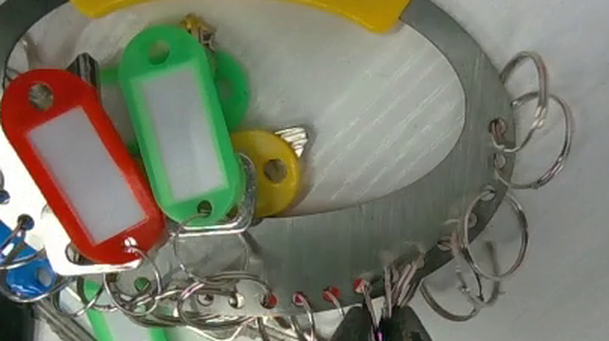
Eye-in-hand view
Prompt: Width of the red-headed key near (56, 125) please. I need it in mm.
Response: About 22 millimeters

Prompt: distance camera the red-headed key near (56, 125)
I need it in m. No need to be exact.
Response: About 0.13 meters

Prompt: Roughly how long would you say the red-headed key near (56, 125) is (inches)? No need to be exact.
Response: About 2 inches

